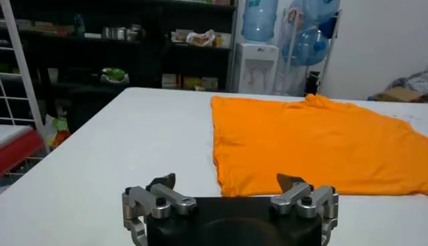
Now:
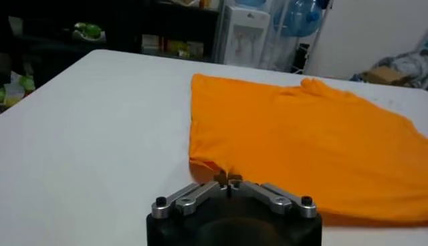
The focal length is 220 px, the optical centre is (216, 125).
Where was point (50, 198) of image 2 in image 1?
[111, 208]
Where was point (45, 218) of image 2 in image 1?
[110, 224]
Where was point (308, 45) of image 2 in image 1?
[318, 72]
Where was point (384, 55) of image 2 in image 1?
[397, 77]
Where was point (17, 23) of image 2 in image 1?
[53, 73]
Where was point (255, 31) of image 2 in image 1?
[266, 63]
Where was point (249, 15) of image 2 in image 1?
[259, 49]
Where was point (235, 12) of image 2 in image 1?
[246, 48]
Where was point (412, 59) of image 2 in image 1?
[426, 77]
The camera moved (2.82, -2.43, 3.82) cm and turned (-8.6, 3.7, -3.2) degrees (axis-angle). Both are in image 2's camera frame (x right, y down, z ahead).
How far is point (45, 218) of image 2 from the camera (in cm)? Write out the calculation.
Same point in image 1: (110, 224)
Lens distortion: small
Corrected for the turn = (110, 224) rotated by (8.6, -3.7, 3.2) degrees = (94, 183)
Parallax in x = 94 - 45 = 49 px
Pixels from centre = 94 - 216 = -122 px
Depth = (focal length * move right - pixels from centre * move ahead) / parallax = (220 * 2.82 - (-122) * 3.82) / 49 = (620.4 - (-466.04)) / 49 = 1086.44 / 49 = 22.2 cm
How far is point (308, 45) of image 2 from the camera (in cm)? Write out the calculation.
Same point in image 1: (318, 72)
Lens distortion: small
Corrected for the turn = (318, 72) rotated by (8.6, -3.7, 3.2) degrees = (309, 43)
Parallax in y = 43 - 45 = -2 px, too small to triangulate
Estimated depth ≈ 197.2 cm
